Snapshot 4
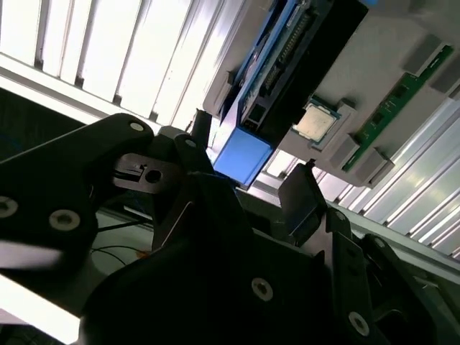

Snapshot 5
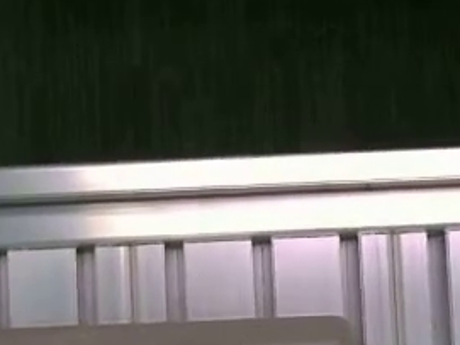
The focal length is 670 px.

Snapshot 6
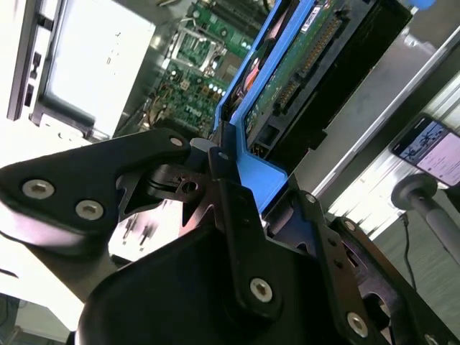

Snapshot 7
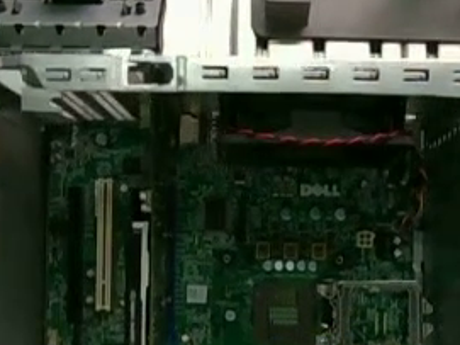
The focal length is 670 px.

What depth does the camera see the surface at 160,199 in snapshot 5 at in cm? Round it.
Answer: It's roughly 31 cm from the lens.
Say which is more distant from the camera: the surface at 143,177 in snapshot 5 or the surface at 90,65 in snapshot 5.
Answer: The surface at 90,65 in snapshot 5.
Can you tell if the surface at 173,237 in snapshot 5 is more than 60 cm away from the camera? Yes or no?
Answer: no
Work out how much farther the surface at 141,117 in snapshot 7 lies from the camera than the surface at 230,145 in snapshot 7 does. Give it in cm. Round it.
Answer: It's 7 cm deeper.
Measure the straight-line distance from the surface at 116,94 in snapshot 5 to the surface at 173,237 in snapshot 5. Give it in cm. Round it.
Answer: Straight line: 88 cm.
